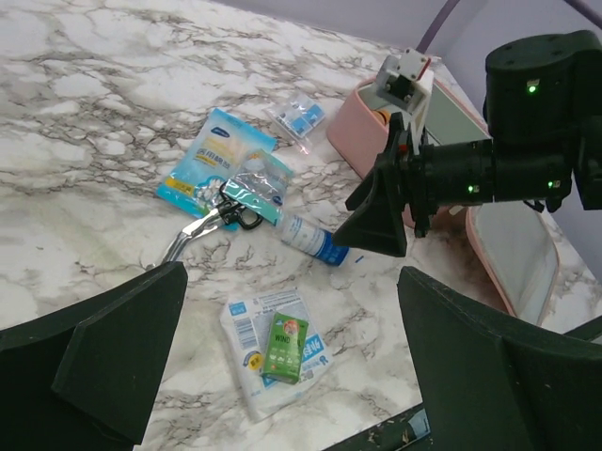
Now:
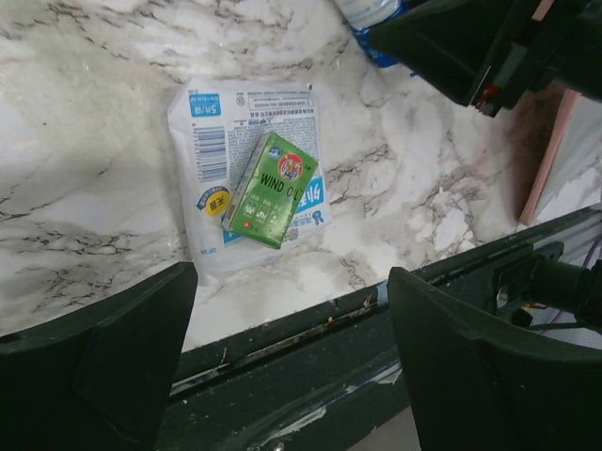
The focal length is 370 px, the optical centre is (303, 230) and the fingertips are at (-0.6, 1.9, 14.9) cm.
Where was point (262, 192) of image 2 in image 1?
[278, 345]
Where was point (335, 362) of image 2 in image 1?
out of view
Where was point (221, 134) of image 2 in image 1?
[249, 321]
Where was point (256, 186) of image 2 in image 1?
[274, 342]
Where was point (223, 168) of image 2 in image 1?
[254, 340]
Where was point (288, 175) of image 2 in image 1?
[290, 332]
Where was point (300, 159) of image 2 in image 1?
[295, 322]
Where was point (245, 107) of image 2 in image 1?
[259, 305]
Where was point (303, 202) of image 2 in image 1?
[310, 351]
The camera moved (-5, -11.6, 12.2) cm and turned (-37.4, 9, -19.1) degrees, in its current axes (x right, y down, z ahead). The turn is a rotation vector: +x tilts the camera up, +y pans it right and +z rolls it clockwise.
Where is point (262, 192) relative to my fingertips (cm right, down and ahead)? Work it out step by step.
In image 1: (278, 345)
Lens distortion: small
With the camera's turn undone = (278, 345) rotated by (37.4, -9, 19.1) degrees = (220, 72)
Parallax in y = 72 - 192 = -120 px
Pixels from centre = 72 - 230 = -158 px
Depth = (focal length * move down - pixels from centre * move ahead) / parallax = (370 * (-11.6) - (-158) * 12.2) / (-120) = (-4292 - (-1927.6)) / (-120) = -2364.4 / (-120) = 19.7 cm
Right of the camera = (x - centre x) * depth / focal length = (262 - 303) * 19.7 / 370 = -2.2 cm
Down from the camera = (y - centre y) * depth / focal length = (192 - 230) * 19.7 / 370 = -2.0 cm
From the fingertips = (right, down, depth) - fingertips = (-2.2, -2.0, 19.7) - (-0.6, 1.9, 14.9) = (-1.6, -3.9, 4.8) cm
If I closed now, would that point be between the fingertips? no
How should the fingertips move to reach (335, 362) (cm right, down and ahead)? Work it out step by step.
In image 1: out of view, so can't triangulate
Depth ≈ 31.1 cm
Right of the camera = (x - centre x) * depth / focal length = (335 - 303) * 31.1 / 370 = 2.7 cm
Down from the camera = (y - centre y) * depth / focal length = (362 - 230) * 31.1 / 370 = 11.1 cm
From the fingertips = (right, down, depth) - fingertips = (2.7, 11.1, 31.1) - (-0.6, 1.9, 14.9) = (3.3, 9.2, 16.2) cm
If I closed now, would that point be between the fingertips? no
